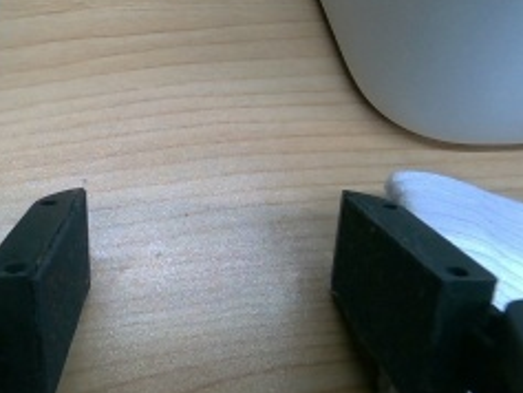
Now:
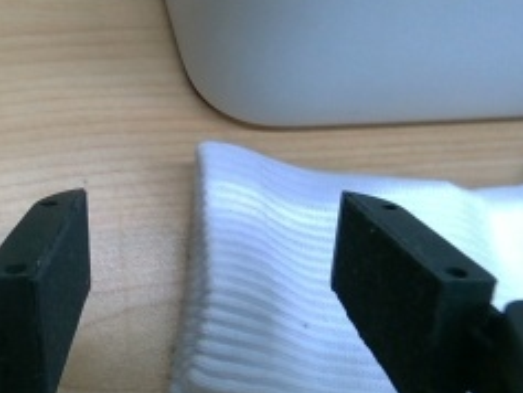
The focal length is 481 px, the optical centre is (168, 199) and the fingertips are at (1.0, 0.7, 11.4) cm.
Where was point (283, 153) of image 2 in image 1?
[486, 180]
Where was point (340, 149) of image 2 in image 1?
out of view
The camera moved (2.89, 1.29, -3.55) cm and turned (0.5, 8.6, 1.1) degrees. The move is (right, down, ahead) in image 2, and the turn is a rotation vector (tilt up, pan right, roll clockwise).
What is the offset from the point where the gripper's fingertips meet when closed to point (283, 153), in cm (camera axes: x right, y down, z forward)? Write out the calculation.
In image 1: (486, 180)
Lens distortion: small
With the camera's turn undone = (486, 180) rotated by (-0.5, -8.6, -1.1) degrees = (391, 181)
Parallax in x = 391 − 283 = 108 px
Pixels from centre = 391 − 168 = 223 px
Depth = (focal length × move right − pixels from centre × move ahead) ÷ parallax = (481 × 2.89 − 223 × (-3.55)) ÷ 108 = (1390.09 − (-791.65)) ÷ 108 = 2181.74 ÷ 108 = 20.2 cm
Right of the camera = (x − centre x) × depth ÷ focal length = (283 − 168) × 20.2 ÷ 481 = 4.8 cm
Down from the camera = (y − centre y) × depth ÷ focal length = (153 − 199) × 20.2 ÷ 481 = -1.9 cm
Offset = (right, down, depth) − fingertips = (4.8, -1.9, 20.2) − (1.0, 0.7, 11.4) = (3.8, -2.6, 8.8) cm
Is that point where the fingertips would close? no
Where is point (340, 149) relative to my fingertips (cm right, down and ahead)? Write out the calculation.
In image 1: out of view, so can't triangulate
Estimated depth ≈ 21.5 cm
Right of the camera = (x − centre x) × depth ÷ focal length = (340 − 168) × 21.5 ÷ 481 = 7.7 cm
Down from the camera = (y − centre y) × depth ÷ focal length = (149 − 199) × 21.5 ÷ 481 = -2.2 cm
Offset = (right, down, depth) − fingertips = (7.7, -2.2, 21.5) − (1.0, 0.7, 11.4) = (6.7, -2.9, 10.1) cm
Is that point where the fingertips would close? no
